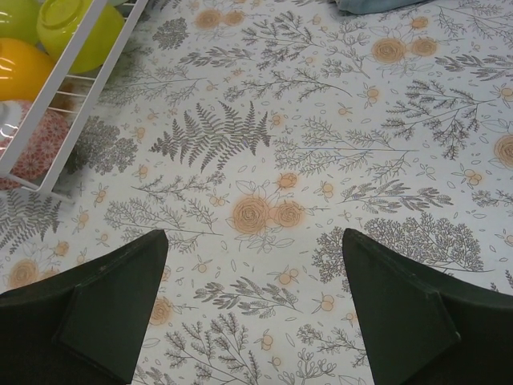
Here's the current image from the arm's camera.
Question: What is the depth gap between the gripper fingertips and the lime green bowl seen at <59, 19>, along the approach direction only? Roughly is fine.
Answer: 32 centimetres

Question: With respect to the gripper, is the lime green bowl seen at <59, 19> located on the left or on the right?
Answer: Left

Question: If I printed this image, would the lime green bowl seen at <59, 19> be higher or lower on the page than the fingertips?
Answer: Higher

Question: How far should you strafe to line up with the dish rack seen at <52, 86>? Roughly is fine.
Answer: Left by 22 centimetres

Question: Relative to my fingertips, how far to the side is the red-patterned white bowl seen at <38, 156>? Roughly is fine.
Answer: Left by 24 centimetres

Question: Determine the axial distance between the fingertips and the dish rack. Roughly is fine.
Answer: 22 centimetres

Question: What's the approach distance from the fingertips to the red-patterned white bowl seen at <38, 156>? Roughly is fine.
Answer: 17 centimetres

